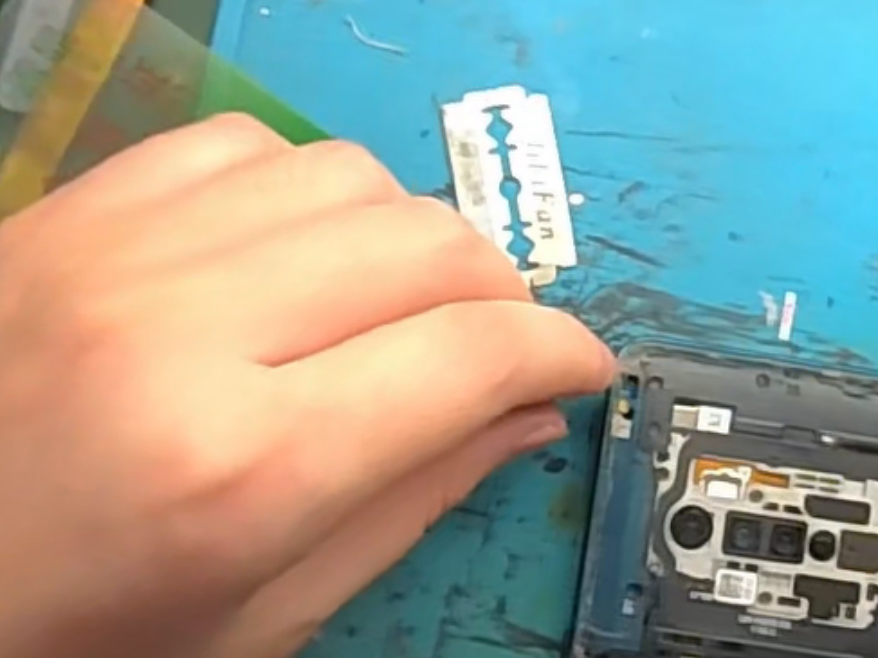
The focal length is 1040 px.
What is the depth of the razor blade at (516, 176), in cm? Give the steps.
Opposite edges: (500, 87), (539, 291)
Actual size ≈ 4.3 cm
Size in the image = √((539 - 500)² + (291 - 87)²) = 208 px
Distance from the camera = focal length × actual size / size in the image = 1040 × 4.3 / 208 = 21.5 cm
